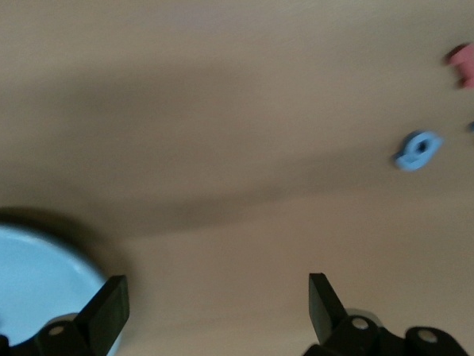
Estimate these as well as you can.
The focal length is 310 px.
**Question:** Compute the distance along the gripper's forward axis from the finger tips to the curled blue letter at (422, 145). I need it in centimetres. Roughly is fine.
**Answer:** about 9 centimetres

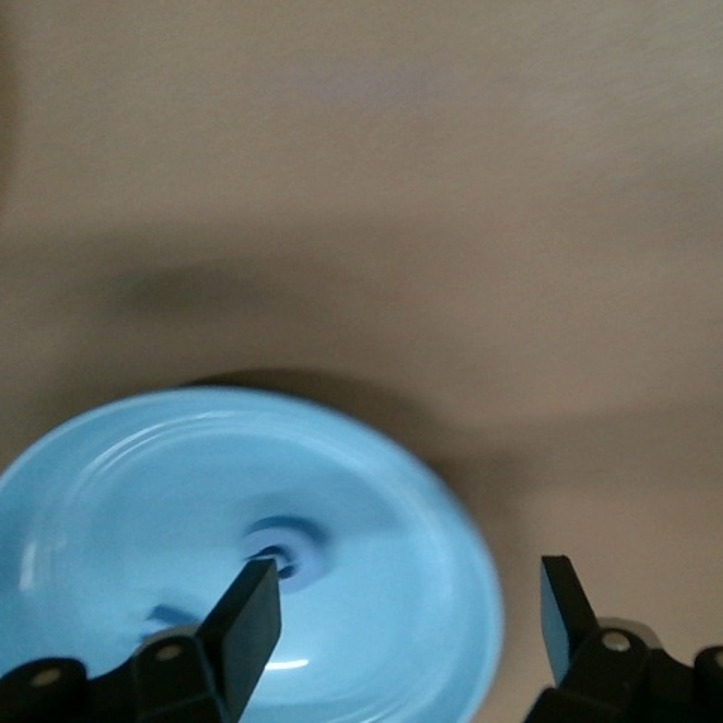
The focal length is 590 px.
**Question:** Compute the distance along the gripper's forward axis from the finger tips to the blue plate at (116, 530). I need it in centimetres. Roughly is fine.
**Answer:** about 6 centimetres

